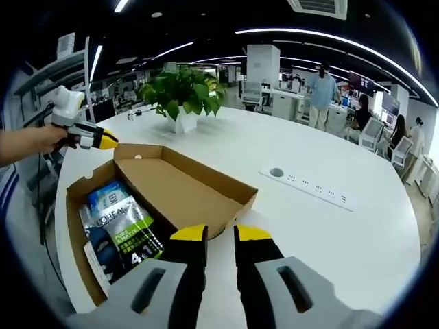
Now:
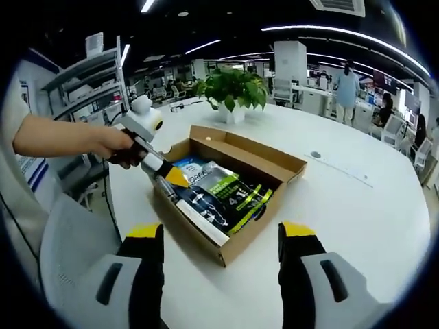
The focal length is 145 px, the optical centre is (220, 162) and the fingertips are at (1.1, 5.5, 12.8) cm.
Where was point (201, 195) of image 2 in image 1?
[105, 243]
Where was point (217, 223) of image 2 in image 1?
[112, 282]
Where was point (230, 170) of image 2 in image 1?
[146, 210]
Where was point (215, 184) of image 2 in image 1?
[123, 230]
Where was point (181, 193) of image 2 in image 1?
[92, 234]
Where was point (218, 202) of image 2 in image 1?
[118, 258]
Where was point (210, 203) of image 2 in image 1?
[110, 258]
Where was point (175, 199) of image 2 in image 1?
[86, 238]
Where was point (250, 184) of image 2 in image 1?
[160, 237]
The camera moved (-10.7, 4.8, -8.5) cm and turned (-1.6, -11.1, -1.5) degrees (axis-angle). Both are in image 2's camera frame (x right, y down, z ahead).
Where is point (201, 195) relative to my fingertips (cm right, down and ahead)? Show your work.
In image 1: (105, 243)
Lens distortion: too large to triangulate
Depth by eye ≈ 25.1 cm
Right of the camera ≈ -3.4 cm
Down from the camera ≈ 6.0 cm
Offset = (right, down, depth) − fingertips = (-3.4, 6.0, 25.1) − (1.1, 5.5, 12.8) = (-4.5, 0.5, 12.3) cm
Would closing now pinch that exact spot? no
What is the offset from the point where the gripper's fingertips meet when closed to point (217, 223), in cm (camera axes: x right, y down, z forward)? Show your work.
In image 1: (112, 282)
Lens distortion: too large to triangulate
Depth by eye ≈ 19.9 cm
Right of the camera ≈ -0.4 cm
Down from the camera ≈ 9.1 cm
Offset = (right, down, depth) − fingertips = (-0.4, 9.1, 19.9) − (1.1, 5.5, 12.8) = (-1.5, 3.6, 7.1) cm
Would closing now pinch that exact spot? no
